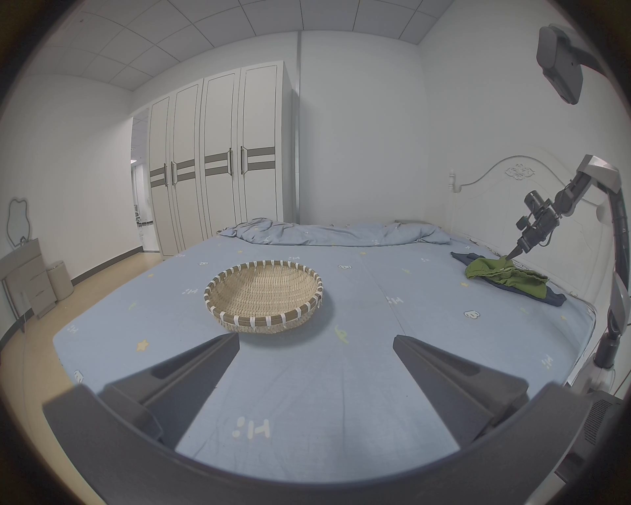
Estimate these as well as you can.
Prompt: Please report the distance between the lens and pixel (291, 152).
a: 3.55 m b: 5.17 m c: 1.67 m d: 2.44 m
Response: c: 1.67 m

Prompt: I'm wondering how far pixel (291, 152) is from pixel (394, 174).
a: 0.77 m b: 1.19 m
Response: b: 1.19 m

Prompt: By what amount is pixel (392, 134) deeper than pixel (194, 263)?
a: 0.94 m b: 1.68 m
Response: a: 0.94 m

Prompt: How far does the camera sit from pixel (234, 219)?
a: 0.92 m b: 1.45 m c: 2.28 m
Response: b: 1.45 m

